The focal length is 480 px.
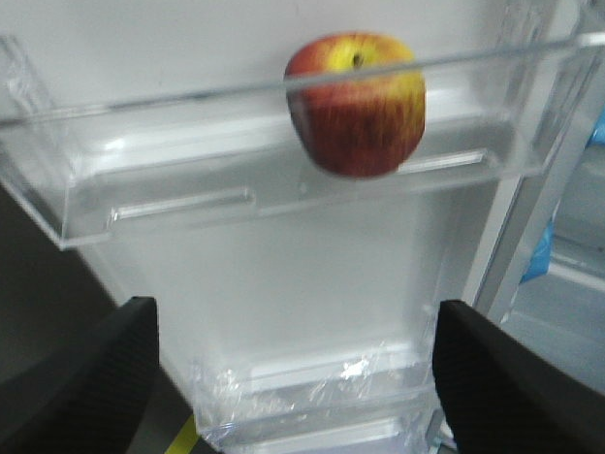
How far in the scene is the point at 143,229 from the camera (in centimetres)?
26.3

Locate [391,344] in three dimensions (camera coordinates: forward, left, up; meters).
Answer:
(0.589, -0.108, -0.143)

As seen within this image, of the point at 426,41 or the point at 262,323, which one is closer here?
the point at 426,41

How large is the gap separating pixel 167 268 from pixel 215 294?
2.43 inches

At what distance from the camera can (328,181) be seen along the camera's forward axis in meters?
0.274

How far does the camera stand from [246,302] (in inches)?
18.45

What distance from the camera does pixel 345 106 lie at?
227 mm

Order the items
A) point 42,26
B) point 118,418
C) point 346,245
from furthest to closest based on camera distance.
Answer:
point 346,245 → point 42,26 → point 118,418

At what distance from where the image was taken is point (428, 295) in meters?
0.533

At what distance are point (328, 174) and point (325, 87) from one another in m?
0.058

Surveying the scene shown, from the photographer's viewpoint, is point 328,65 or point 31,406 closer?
point 31,406

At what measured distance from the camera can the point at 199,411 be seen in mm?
500

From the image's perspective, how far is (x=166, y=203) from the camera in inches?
10.60

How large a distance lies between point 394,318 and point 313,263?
6.30 inches

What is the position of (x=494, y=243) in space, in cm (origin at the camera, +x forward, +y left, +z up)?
(44.4, -17.7, -1.5)

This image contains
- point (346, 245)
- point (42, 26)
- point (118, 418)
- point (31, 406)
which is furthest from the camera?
point (346, 245)

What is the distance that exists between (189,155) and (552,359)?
43.12 inches

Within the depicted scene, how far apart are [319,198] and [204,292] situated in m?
0.210

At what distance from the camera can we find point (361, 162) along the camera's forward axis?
0.247 meters

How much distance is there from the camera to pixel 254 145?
267 mm

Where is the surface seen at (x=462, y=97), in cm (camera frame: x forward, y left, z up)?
(26.6, -8.9, 7.2)

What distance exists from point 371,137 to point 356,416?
0.405 m

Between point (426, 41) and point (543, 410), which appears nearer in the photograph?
point (543, 410)
